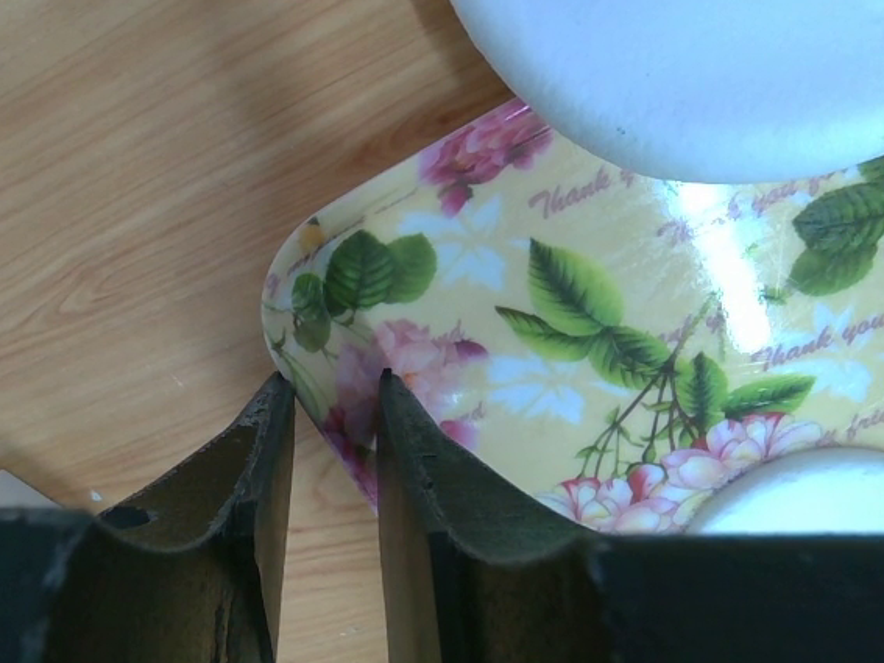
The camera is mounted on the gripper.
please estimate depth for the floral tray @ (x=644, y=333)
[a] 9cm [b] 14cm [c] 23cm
b
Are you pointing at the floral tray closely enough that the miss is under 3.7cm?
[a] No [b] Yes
a
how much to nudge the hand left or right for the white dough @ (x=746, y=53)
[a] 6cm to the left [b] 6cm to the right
b
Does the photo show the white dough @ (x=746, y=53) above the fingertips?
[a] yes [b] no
a
